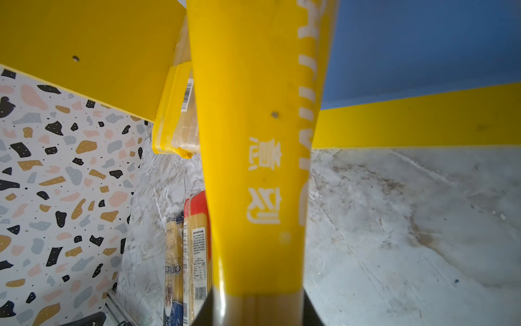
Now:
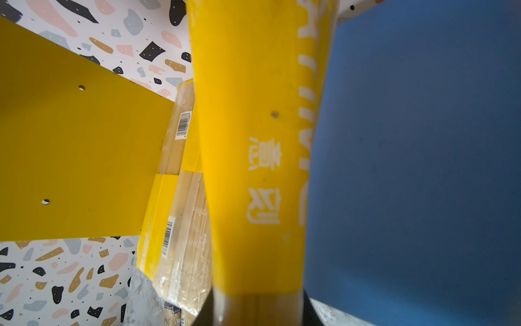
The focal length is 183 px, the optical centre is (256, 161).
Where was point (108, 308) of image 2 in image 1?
[109, 239]
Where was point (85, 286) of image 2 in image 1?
[87, 216]
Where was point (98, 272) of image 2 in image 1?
[99, 206]
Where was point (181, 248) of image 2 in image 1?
hidden
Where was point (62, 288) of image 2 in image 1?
[65, 214]
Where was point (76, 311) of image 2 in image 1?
[79, 237]
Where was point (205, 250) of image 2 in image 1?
hidden
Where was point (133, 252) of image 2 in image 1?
[132, 193]
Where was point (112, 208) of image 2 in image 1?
[131, 87]
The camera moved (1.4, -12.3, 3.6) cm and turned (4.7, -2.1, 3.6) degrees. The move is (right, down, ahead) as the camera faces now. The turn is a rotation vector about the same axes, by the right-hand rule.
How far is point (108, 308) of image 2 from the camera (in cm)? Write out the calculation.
In image 1: (109, 239)
Lens distortion: small, but non-square pixels can throw off triangulation
Estimated depth: about 65.4 cm
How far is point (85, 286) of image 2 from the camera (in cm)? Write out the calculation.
In image 1: (87, 216)
Lens distortion: small, but non-square pixels can throw off triangulation
Estimated depth: about 61.8 cm
